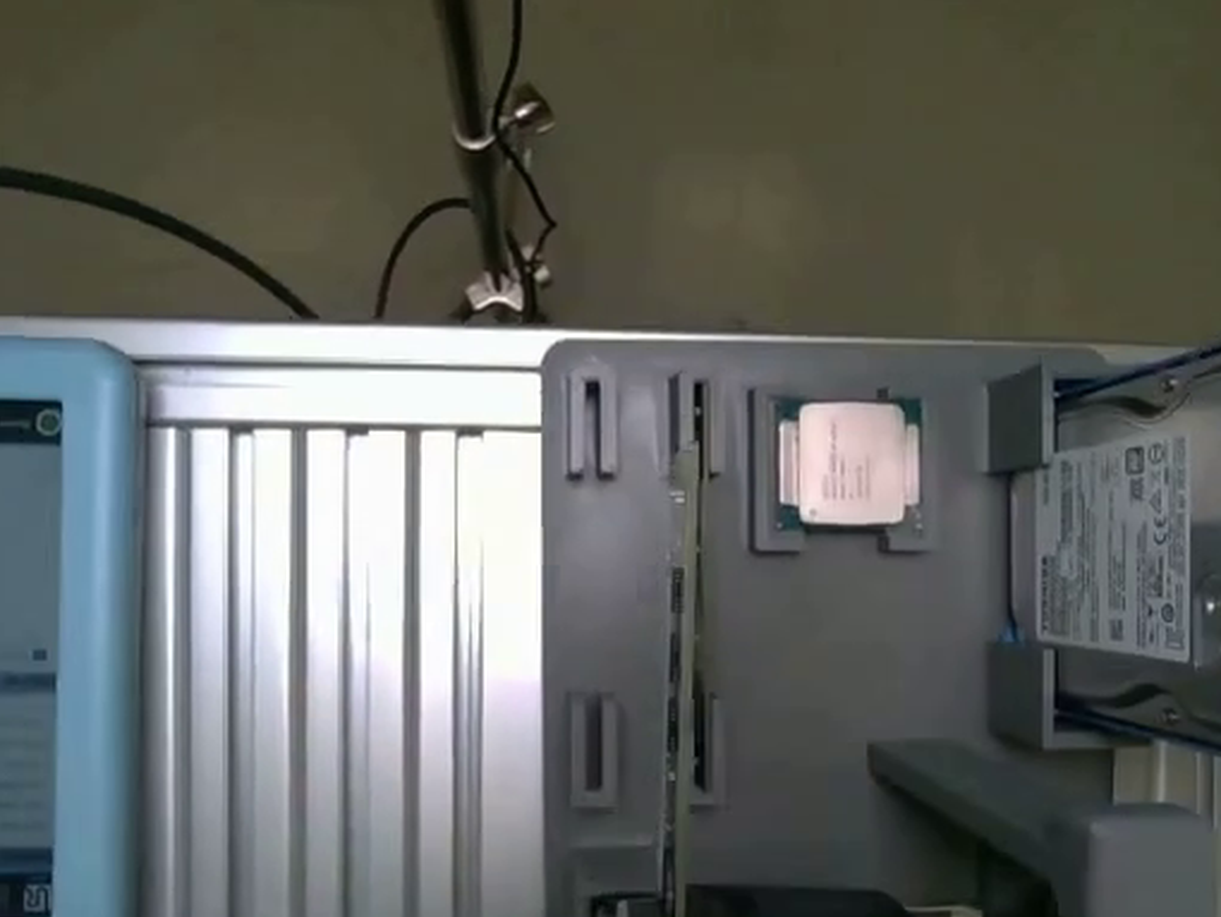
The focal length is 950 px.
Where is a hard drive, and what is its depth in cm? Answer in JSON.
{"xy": [1186, 568], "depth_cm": 24.5}
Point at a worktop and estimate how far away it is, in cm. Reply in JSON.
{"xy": [348, 712], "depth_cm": 33.4}
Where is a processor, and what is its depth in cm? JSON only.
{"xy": [843, 460], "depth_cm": 32.2}
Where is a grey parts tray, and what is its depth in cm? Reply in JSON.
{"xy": [839, 736], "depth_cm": 33.7}
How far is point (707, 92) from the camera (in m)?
1.201
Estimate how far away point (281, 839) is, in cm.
33.0
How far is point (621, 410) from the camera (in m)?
0.328
